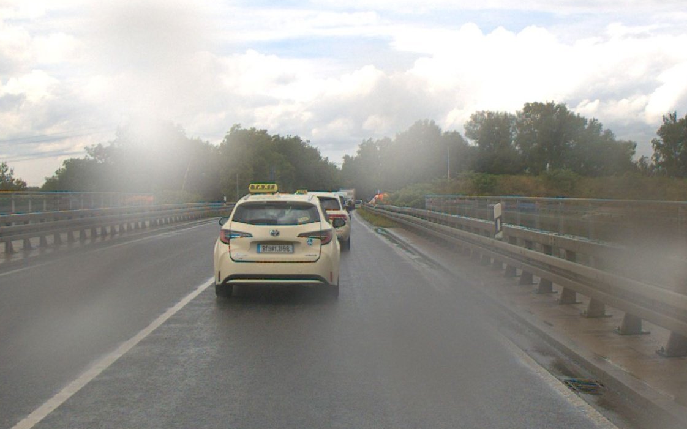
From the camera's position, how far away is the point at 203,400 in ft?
23.8

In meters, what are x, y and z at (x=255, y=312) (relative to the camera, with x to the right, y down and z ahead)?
(-1.16, 1.22, 12.95)

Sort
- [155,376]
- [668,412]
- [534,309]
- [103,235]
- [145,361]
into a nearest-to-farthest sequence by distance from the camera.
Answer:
[668,412], [155,376], [145,361], [534,309], [103,235]

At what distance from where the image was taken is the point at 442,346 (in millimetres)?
9797

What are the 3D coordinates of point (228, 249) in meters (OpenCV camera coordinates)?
(-1.53, 0.44, 13.10)

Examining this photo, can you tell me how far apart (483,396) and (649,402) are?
1.20m

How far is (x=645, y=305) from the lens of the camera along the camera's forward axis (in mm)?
8834

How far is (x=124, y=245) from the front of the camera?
2750cm

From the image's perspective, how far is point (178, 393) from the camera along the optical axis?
24.4 feet

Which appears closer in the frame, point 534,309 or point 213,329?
point 213,329

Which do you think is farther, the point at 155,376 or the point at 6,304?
the point at 6,304

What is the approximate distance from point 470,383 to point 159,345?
344 cm

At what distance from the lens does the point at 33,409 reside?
6.96 metres

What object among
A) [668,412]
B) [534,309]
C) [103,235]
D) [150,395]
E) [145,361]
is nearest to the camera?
[668,412]

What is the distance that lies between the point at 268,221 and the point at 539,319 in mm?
3844

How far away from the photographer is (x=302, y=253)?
1308 centimetres

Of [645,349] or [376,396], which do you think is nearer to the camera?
[376,396]

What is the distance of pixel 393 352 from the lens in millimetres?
9516

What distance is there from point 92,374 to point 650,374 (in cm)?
453

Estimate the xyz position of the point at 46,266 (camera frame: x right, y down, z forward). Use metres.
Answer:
(-5.94, 0.99, 19.79)

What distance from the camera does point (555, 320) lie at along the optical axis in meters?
11.3

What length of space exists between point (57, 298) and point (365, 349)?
607cm

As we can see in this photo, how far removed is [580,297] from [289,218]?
4.59m
